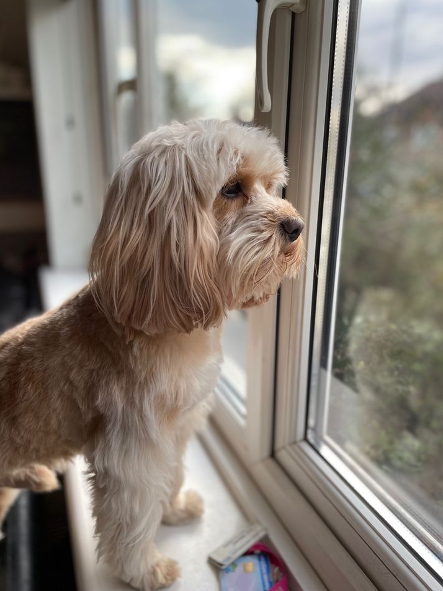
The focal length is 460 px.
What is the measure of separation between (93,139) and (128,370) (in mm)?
1315

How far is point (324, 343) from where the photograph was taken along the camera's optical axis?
75cm

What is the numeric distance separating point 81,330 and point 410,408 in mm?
920

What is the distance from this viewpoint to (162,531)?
2.61ft

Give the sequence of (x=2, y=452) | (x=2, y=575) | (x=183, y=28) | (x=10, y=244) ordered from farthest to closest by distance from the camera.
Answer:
(x=10, y=244)
(x=183, y=28)
(x=2, y=575)
(x=2, y=452)

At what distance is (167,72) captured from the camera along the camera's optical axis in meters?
1.39

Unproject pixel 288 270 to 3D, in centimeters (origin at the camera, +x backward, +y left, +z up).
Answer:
(-58, -8, 3)

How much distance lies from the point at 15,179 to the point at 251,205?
1587mm

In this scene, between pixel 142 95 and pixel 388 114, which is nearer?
pixel 142 95

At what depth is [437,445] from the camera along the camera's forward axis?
1.11m

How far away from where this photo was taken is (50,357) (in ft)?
1.97

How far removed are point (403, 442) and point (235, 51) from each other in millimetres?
1001

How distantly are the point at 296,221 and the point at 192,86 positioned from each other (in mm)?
977

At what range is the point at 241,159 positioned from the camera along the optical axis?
56 centimetres

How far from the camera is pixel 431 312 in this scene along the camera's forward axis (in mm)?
1619

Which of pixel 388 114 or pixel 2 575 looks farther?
pixel 388 114

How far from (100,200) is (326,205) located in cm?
127

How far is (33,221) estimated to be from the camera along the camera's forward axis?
189 cm

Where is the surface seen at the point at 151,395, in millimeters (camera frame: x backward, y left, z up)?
(-586, 89, -127)

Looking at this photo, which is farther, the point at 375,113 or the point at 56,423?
the point at 375,113

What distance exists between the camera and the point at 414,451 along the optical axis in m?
1.06

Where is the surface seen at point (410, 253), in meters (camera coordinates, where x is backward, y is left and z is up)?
(-1.80, -0.74, 0.16)

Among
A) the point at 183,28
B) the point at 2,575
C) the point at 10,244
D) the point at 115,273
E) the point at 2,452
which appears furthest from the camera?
the point at 10,244
